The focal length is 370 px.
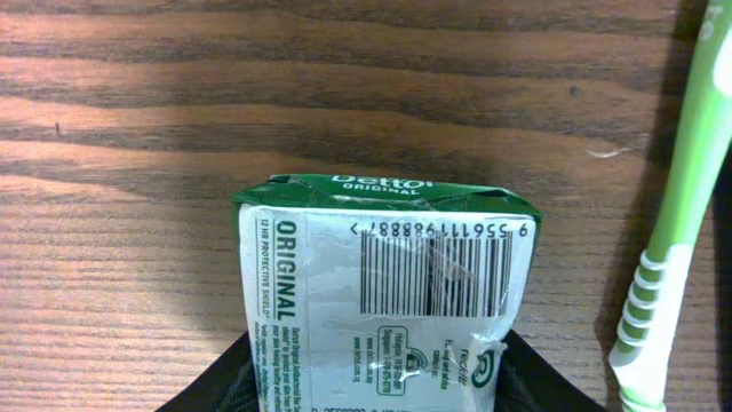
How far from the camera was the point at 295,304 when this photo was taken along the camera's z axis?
6.6 cm

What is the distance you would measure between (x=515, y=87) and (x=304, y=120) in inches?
1.94

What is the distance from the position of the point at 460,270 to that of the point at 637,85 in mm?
63

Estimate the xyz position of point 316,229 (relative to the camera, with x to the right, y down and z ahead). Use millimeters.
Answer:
(-9, 4, 63)

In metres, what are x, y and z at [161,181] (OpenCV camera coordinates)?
(-0.052, -0.006, 0.092)

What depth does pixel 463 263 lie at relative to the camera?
2.50 inches

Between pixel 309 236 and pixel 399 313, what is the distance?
0.02m

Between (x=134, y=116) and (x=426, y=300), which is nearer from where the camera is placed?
(x=426, y=300)

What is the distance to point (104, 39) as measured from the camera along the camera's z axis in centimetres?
8.5

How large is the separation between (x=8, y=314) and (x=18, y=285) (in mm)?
10

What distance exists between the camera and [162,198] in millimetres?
94

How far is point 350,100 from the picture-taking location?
0.283 feet

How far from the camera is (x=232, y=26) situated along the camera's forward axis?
0.273ft

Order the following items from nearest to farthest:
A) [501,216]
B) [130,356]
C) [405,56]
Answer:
[501,216]
[405,56]
[130,356]

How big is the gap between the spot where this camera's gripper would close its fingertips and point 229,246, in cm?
4.2

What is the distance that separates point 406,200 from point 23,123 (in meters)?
0.10

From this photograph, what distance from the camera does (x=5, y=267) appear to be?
100 mm

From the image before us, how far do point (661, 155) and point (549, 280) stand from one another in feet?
0.13

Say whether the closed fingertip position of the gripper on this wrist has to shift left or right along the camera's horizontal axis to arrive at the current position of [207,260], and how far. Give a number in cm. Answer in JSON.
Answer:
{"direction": "left", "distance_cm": 4.1}

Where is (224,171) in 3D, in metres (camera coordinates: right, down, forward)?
(-0.035, -0.009, 0.091)

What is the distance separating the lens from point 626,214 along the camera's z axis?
0.09 meters

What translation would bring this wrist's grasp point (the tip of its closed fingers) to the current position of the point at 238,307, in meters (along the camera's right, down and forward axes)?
(-0.034, -0.006, 0.005)

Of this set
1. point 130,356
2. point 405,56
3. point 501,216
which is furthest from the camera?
point 130,356

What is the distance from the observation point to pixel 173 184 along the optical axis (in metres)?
0.09

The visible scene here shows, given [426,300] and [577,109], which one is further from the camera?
[577,109]
